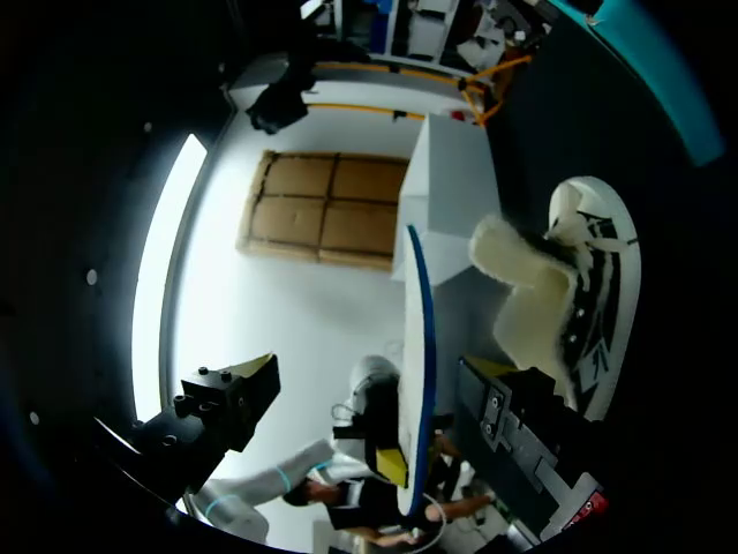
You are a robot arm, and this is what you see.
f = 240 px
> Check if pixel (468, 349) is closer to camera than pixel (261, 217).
yes
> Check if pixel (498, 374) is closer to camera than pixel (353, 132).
yes
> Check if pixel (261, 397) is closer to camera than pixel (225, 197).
yes
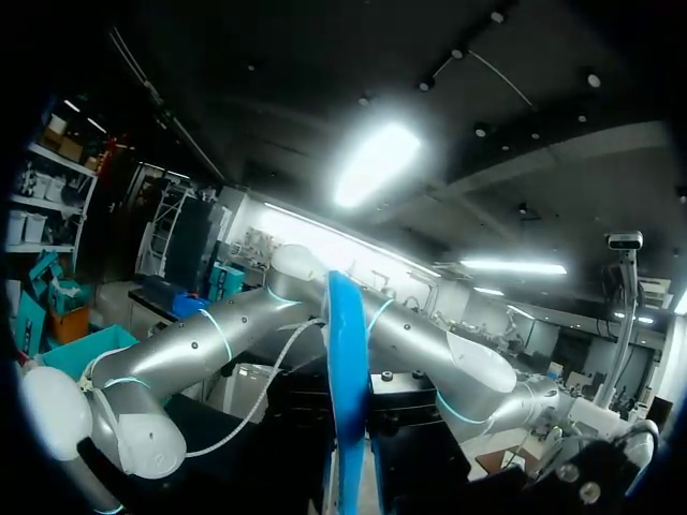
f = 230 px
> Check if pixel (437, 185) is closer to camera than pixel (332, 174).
yes
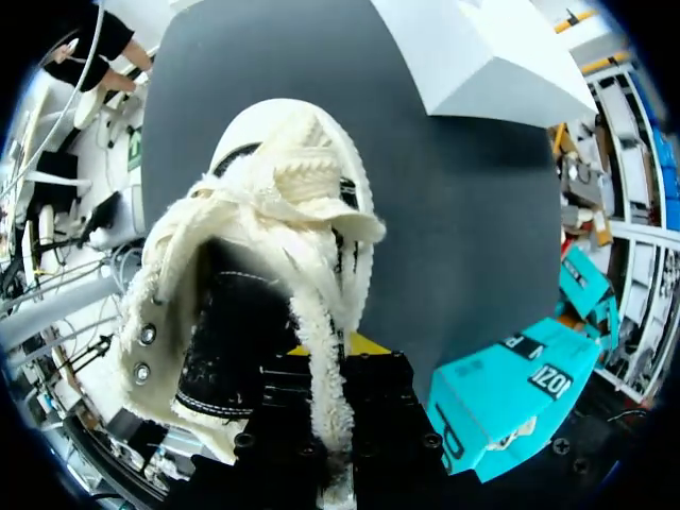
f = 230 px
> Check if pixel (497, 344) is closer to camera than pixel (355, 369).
no
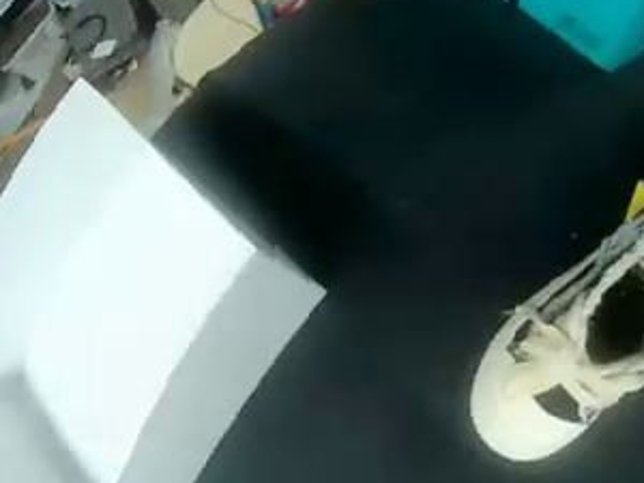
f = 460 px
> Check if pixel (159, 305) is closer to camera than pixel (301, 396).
no
